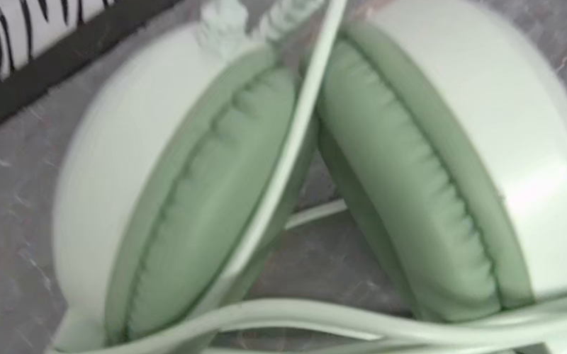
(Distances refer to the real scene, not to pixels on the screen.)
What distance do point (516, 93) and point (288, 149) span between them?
0.052 m

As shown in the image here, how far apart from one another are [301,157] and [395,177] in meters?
0.024

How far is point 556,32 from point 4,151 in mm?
260

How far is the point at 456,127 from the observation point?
0.358 feet

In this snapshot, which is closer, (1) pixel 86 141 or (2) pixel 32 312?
(1) pixel 86 141

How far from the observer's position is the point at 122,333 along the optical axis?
118mm

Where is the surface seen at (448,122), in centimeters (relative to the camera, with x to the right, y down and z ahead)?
(3.6, -1.0, 11.0)

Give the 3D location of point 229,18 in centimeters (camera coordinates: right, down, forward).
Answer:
(-1.4, -3.5, 12.5)

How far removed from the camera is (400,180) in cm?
11.2

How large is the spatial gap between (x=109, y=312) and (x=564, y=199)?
0.112m

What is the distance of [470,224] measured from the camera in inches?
4.28

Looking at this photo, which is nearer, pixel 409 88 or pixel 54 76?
pixel 409 88

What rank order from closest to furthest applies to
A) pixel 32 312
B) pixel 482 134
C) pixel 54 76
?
pixel 482 134, pixel 32 312, pixel 54 76

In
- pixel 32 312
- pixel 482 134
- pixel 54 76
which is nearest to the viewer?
pixel 482 134

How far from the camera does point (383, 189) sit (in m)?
0.115

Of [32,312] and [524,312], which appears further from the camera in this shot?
[32,312]

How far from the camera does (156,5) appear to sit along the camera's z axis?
0.271m

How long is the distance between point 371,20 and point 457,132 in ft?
0.126

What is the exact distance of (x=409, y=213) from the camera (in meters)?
0.112

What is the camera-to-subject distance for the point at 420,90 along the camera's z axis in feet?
0.371

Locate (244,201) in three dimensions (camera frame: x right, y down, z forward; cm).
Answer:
(-1.0, 0.6, 11.6)

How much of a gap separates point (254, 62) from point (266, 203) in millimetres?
34

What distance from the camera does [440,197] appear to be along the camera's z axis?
0.109 metres
